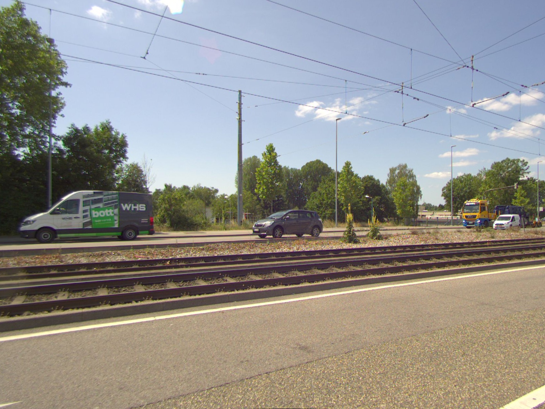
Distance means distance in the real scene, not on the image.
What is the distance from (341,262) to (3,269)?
899cm

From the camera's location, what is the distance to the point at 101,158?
23.4 m

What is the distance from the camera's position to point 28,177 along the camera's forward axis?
2327 cm

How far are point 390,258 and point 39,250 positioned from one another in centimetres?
1115

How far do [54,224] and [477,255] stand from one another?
61.4ft

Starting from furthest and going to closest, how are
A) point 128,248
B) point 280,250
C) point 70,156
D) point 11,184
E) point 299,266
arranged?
point 70,156 > point 11,184 > point 280,250 > point 128,248 > point 299,266

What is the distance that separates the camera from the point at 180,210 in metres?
28.1

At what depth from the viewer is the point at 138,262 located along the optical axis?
10308 mm

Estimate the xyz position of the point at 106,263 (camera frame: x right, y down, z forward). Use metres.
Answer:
(-4.74, 1.64, 9.90)

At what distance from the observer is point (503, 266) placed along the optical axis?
28.1 ft

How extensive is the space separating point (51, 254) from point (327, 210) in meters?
67.1

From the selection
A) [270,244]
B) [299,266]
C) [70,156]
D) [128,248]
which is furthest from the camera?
[70,156]

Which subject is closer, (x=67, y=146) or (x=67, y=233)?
(x=67, y=233)

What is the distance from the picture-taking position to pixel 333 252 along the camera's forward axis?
12020 millimetres

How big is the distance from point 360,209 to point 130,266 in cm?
7128

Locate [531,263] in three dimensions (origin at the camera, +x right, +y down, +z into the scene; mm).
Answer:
(7247, 1579, 9004)

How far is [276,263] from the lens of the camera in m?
9.73

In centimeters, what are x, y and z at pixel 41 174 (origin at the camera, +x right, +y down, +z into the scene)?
(-1527, -191, 2314)

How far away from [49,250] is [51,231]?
6.90m

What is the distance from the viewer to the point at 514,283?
260 inches

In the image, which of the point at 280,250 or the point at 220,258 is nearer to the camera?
the point at 220,258

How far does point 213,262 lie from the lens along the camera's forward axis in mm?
9923

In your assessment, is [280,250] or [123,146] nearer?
[280,250]
